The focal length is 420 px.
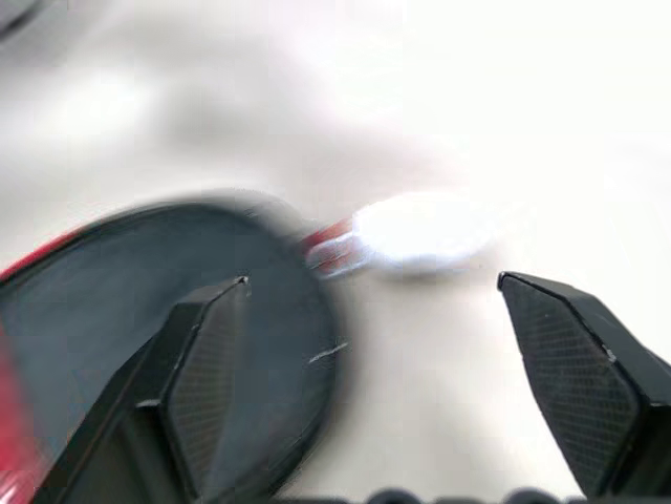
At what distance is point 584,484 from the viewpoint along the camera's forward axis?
0.233ft

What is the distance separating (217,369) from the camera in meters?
0.08

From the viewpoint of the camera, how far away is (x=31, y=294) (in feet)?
0.67

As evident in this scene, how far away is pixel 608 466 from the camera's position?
65 mm

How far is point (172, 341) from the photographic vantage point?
0.228 feet

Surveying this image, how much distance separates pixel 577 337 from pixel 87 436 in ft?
0.26

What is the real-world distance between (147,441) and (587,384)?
7.1 cm

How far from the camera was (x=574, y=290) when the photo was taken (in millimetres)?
81

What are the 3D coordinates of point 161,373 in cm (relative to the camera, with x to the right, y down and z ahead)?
(-2.6, 1.9, 6.4)

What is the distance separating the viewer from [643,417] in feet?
0.19

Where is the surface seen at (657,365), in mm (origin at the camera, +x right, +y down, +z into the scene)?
(50, 18, 63)

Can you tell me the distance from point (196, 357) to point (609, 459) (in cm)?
6.9

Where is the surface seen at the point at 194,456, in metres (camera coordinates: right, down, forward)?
(-0.022, 0.034, 0.068)

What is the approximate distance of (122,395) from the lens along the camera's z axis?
0.200 ft

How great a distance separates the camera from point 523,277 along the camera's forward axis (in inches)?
3.76

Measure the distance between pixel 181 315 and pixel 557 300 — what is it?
0.07 m
